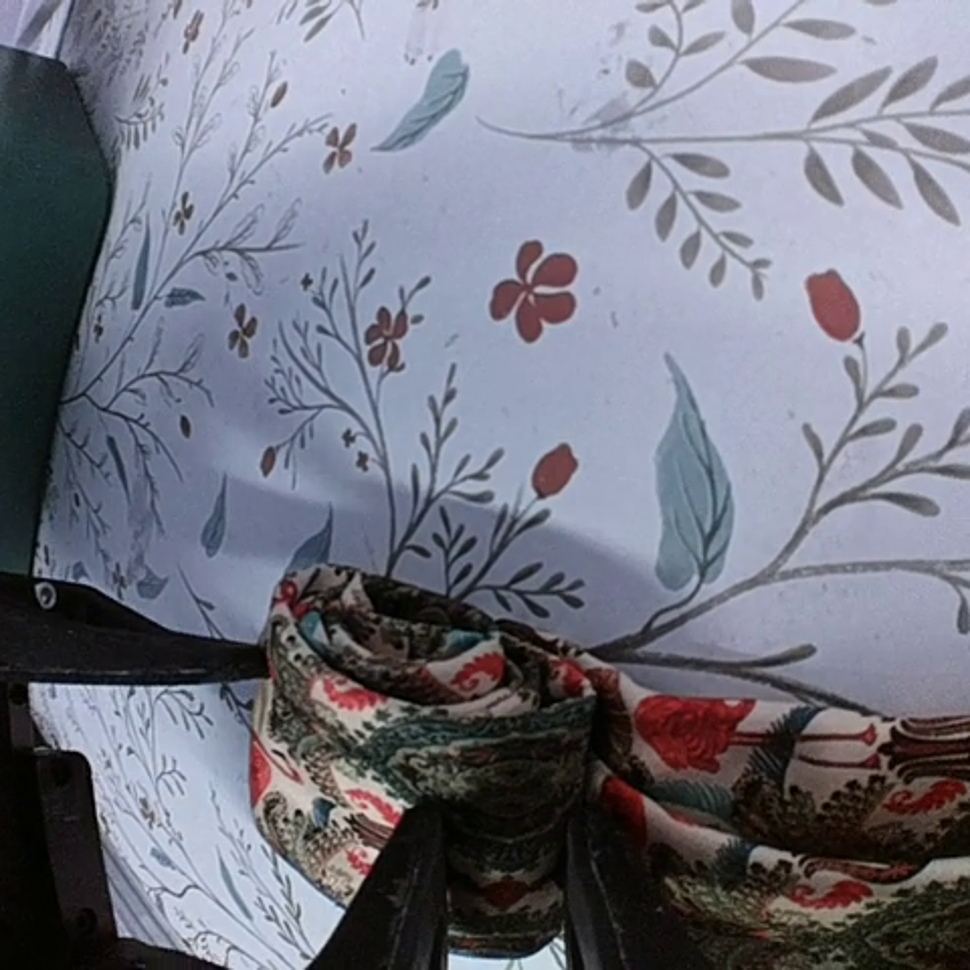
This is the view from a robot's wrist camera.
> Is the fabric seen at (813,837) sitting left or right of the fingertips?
right
